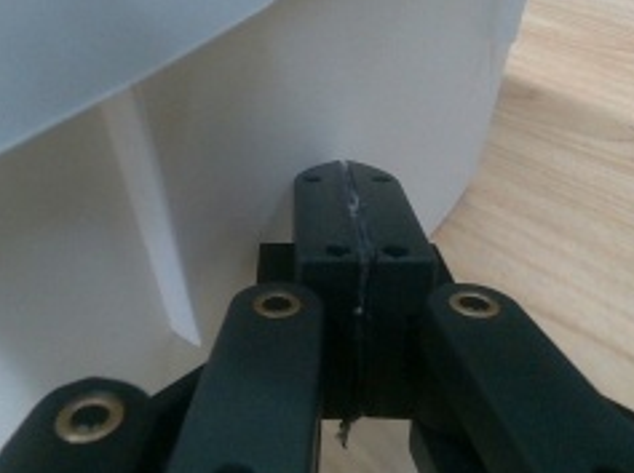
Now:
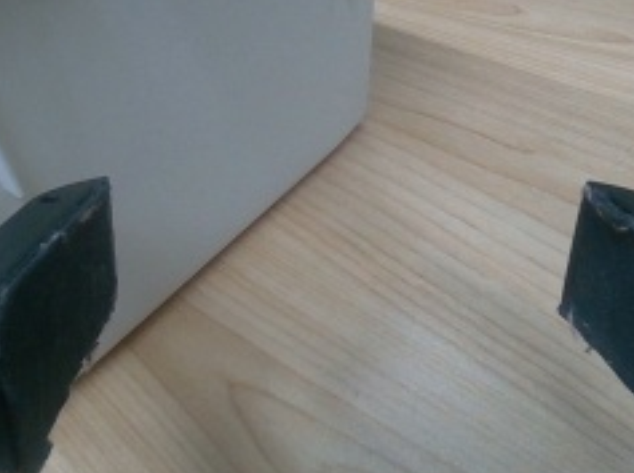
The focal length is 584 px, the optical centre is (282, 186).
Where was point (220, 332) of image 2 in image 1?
out of view
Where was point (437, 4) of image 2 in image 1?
[533, 118]
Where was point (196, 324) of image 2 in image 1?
out of view
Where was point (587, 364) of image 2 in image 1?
out of view
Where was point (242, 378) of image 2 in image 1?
out of view
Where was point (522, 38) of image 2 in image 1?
out of view
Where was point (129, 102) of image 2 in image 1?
out of view
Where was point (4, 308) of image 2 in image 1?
on the gripper
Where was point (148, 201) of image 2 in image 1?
out of view
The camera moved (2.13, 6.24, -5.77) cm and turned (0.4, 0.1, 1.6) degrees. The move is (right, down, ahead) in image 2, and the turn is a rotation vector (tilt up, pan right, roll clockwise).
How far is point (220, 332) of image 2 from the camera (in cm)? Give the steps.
Match in image 1: out of view, so can't triangulate
Estimated depth: about 16.0 cm
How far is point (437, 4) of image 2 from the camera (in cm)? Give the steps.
Match in image 1: (533, 118)
Lens distortion: small
With the camera's turn undone = (533, 118) rotated by (-0.4, -0.1, -1.6) degrees = (530, 115)
Shift in y = 115 - 4 = 111 px
Pixels from centre = 115 - 186 = -71 px
Depth = (focal length * move down - pixels from centre * move ahead) / shift = (584 * 6.24 - (-71) * (-5.77)) / 111 = (3644.16 - 409.67) / 111 = 3234.49 / 111 = 29.1 cm
